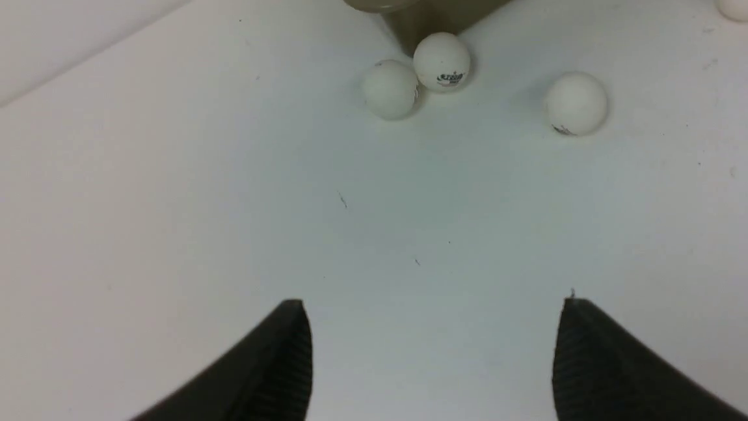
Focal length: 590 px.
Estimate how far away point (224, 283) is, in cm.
37.7
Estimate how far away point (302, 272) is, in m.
0.372
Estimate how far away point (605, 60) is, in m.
0.412
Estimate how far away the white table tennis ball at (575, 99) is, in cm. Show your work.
Actual size ≈ 3.9 cm
Endpoints: (569, 73), (584, 134)
Size in pixels = √((584 - 569)² + (134 - 73)²) = 63 px
Depth = focal length × actual size / size in pixels = 590 × 3.9 / 63 = 36.5 cm
